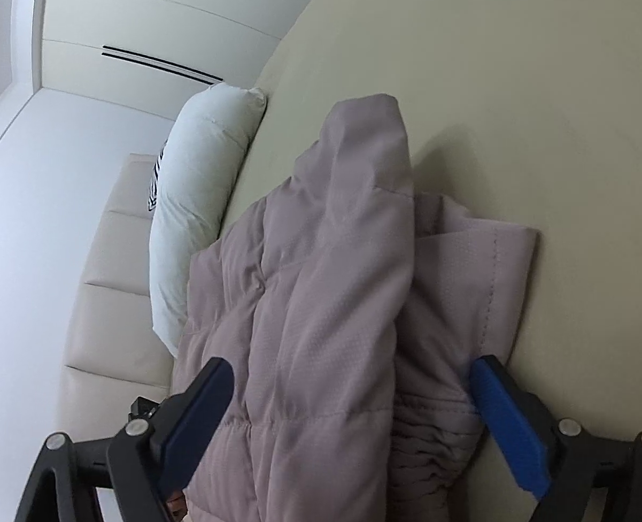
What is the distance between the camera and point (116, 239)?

145.7 centimetres

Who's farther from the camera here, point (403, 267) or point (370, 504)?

Point (403, 267)

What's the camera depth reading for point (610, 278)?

7.2 centimetres

